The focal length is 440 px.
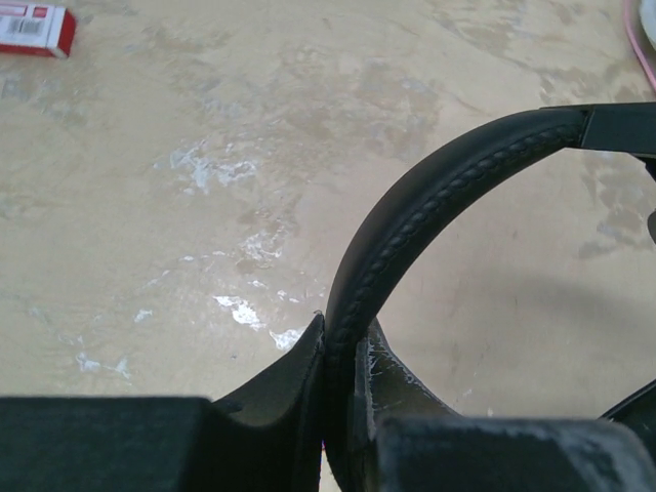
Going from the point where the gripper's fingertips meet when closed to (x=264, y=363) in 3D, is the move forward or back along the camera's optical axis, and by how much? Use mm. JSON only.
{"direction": "forward", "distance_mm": 175}

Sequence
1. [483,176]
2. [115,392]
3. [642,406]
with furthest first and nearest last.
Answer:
[115,392], [642,406], [483,176]

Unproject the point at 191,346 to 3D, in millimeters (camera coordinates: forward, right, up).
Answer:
(328, -97, -73)

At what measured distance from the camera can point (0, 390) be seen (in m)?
0.33

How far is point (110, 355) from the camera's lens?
0.33m

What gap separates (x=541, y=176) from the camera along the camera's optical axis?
34.4cm

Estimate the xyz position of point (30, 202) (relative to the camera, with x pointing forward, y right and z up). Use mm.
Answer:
(357, -224, 33)

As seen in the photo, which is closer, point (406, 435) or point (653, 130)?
point (406, 435)

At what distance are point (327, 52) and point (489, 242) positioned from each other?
209 millimetres

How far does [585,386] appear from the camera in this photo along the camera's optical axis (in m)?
0.31

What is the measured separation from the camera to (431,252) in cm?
33.5

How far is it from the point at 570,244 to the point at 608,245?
32mm

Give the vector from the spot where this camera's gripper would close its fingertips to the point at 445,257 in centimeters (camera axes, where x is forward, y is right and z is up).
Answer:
(18.6, 8.3, 1.7)

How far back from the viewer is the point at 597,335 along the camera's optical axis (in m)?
0.32

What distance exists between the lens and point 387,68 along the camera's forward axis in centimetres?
37.0

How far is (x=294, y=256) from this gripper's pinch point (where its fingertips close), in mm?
194

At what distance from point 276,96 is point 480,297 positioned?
23.0 cm

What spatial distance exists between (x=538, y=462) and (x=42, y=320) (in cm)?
37.9

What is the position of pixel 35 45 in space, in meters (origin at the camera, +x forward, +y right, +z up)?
(0.370, -0.228, 0.157)

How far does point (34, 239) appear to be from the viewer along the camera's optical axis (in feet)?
1.15

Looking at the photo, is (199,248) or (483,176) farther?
(199,248)

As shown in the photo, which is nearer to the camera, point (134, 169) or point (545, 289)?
point (545, 289)

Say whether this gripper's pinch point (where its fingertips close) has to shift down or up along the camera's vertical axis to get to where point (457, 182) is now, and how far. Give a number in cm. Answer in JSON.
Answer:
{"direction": "up", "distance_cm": 4.1}

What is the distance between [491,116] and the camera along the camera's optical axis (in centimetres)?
35.7

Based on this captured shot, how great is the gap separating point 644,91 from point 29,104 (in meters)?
0.51

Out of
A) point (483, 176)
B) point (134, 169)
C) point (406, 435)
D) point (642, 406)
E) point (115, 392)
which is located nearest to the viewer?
point (406, 435)

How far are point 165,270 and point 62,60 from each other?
199 millimetres
